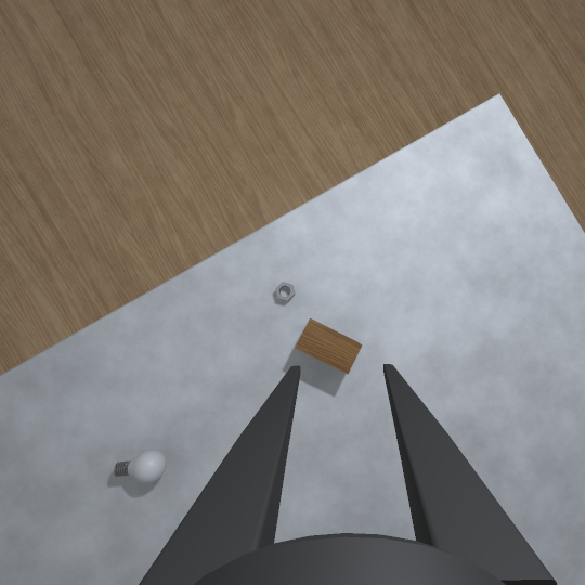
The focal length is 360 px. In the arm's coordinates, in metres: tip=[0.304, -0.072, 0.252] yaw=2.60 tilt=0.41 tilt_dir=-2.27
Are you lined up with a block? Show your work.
Block: at (328, 346)
Going straight down, the gripper lands at: (327, 337)
Offset right in the picture ≈ 0.001 m
Offset up in the picture ≈ -0.009 m
Picture right, in the arm's axes = (cos(yaw), sin(yaw)) = (cos(2.60), sin(2.60)) = (-0.857, 0.516)
Picture up, in the arm's axes = (-sin(yaw), cos(yaw)) = (-0.516, -0.857)
Move = offset right × picture right + offset up × picture up = 0.001 × (-0.857, 0.516) + (-0.009) × (-0.516, -0.857) = (0.004, 0.008) m
Target = tip + move = (0.304, -0.072) + (0.004, 0.008) = (0.308, -0.064) m
Distance to move = √(0.004² + 0.008²) = 0.009 m
Lined up (within 0.02 m)? 0.009 < 0.02, so yes
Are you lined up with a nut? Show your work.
Nut: at (278, 290)
Going straight down, the gripper lands at: (327, 337)
Offset right in the picture ≈ -0.053 m
Offset up in the picture ≈ 0.051 m
Picture right, in the arm's axes = (cos(yaw), sin(yaw)) = (cos(2.60), sin(2.60)) = (-0.857, 0.516)
Picture up, in the arm's axes = (-sin(yaw), cos(yaw)) = (-0.516, -0.857)
Move = offset right × picture right + offset up × picture up = -0.053 × (-0.857, 0.516) + 0.051 × (-0.516, -0.857) = (0.019, -0.071) m
Target = tip + move = (0.304, -0.072) + (0.019, -0.071) = (0.323, -0.143) m
Distance to move = √(0.019² + (-0.071)²) = 0.073 m
Lined up (within 0.02 m)? 0.073 ≥ 0.02, so no
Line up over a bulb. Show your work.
Bulb: at (143, 467)
Going straight down, the gripper lands at: (327, 337)
Offset right in the picture ≈ -0.187 m
Offset up in the picture ≈ -0.126 m
Picture right, in the arm's axes = (cos(yaw), sin(yaw)) = (cos(2.60), sin(2.60)) = (-0.857, 0.516)
Picture up, in the arm's axes = (-sin(yaw), cos(yaw)) = (-0.516, -0.857)
Move = offset right × picture right + offset up × picture up = -0.187 × (-0.857, 0.516) + (-0.126) × (-0.516, -0.857) = (0.225, 0.011) m
Target = tip + move = (0.304, -0.072) + (0.225, 0.011) = (0.529, -0.061) m
Distance to move = √(0.225² + 0.011²) = 0.225 m
Lined up before moving (within 0.02 m)? 0.225 ≥ 0.02, so no
